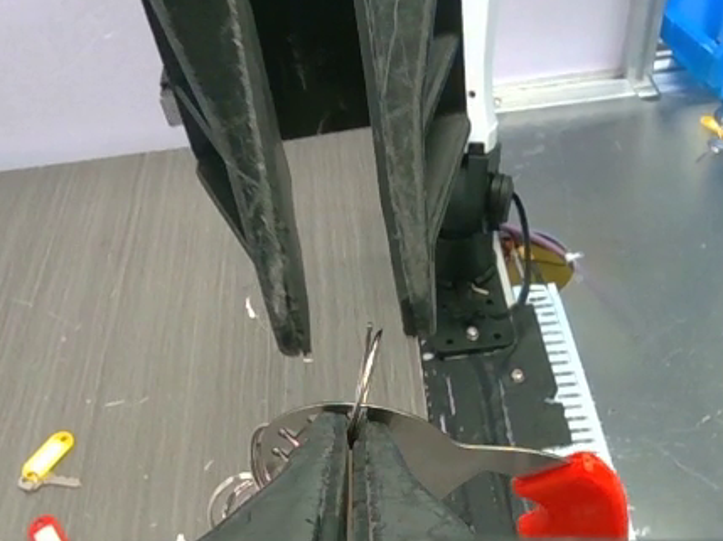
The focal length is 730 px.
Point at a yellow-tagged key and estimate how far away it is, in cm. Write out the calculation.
Position in the image: (56, 445)
Edge pixels: (26, 478), (71, 433)
Span in pixels = sqrt((71 - 26)^2 + (478 - 433)^2) = 64 px
Physical span: about 4.9 cm
Depth = focal length * physical span / span in pixels = 730 * 4.9 / 64 = 55.9 cm
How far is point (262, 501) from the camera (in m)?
0.10
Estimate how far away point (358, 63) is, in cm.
18.1
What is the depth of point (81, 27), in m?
0.79
